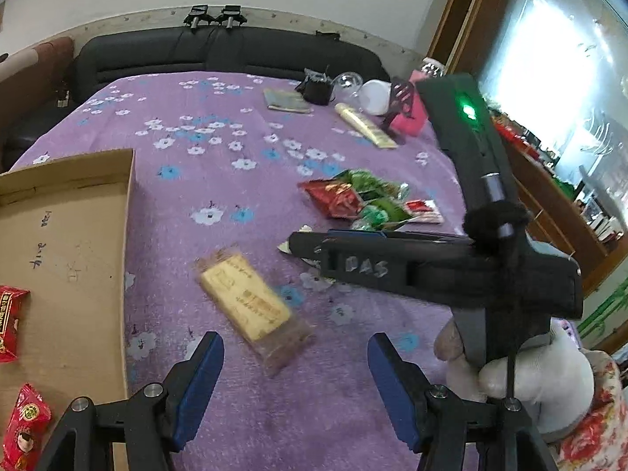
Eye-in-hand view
Measuring horizontal pixel position from the image's left edge, is the yellow snack bar farther from that edge than the long yellow packet at (366, 125)?
=> No
A person facing the same way as the camera: which side of the yellow snack bar is the long yellow packet at (366, 125) on for them, right or left?
=> Right
If the yellow snack bar were put where the long yellow packet at (366, 125) is and the long yellow packet at (366, 125) where the yellow snack bar is, would the long yellow packet at (366, 125) be moving away from the camera?
=> No
